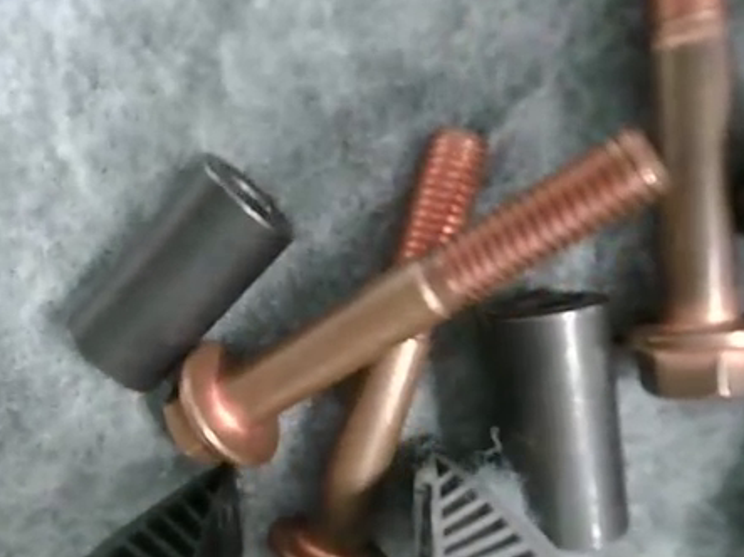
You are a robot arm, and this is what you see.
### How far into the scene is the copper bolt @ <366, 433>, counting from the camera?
Around 110 mm

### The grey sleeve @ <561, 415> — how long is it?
Around 36 mm

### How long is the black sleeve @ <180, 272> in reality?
Around 36 mm

